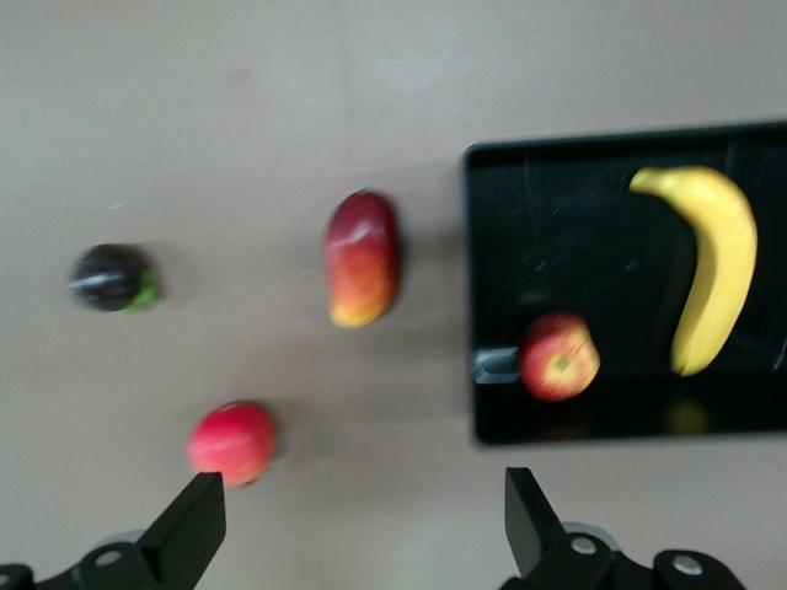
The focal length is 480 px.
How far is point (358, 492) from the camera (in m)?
0.529
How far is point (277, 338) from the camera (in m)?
0.477
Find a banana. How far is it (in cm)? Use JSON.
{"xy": [697, 191], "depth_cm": 38.5}
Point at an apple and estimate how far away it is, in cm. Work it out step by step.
Location: (558, 355)
Endpoints: (540, 317), (571, 396)
Apparent size = √((571 − 540)² + (396 − 317)²) = 85 px
Physical size ≈ 7.3 cm
Depth = focal length × physical size / apparent size = 480 × 7.3 / 85 = 41.2 cm
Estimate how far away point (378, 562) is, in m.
0.559
